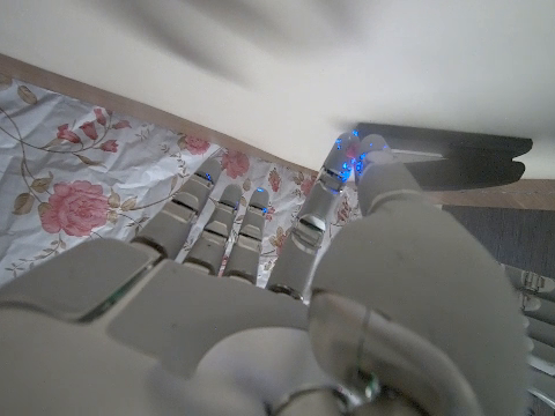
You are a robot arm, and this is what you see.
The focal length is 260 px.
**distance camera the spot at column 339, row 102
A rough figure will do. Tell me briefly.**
Roughly 0.23 m from the viewpoint.

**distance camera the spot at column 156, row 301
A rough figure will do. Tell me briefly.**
Roughly 0.06 m from the viewpoint.

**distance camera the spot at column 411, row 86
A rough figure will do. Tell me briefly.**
Roughly 0.19 m from the viewpoint.

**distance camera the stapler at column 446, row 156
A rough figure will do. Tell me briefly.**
Roughly 0.26 m from the viewpoint.

